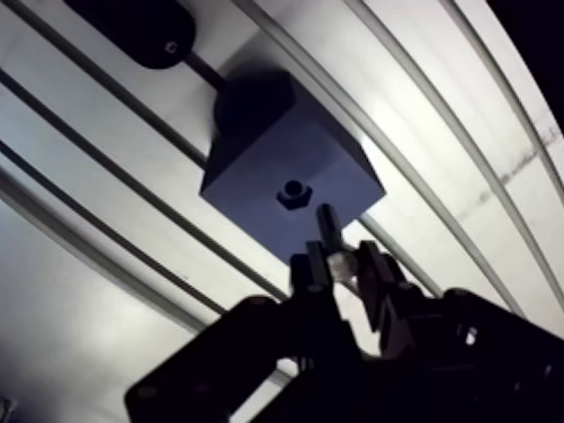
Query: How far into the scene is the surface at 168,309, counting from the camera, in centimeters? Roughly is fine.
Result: 37 cm
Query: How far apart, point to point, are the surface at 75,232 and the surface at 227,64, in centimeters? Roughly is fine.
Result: 19 cm
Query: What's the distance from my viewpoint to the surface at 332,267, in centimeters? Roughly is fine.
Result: 17 cm
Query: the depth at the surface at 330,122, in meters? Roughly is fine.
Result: 0.26 m
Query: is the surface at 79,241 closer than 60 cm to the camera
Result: Yes
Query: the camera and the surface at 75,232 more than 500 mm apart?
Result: No
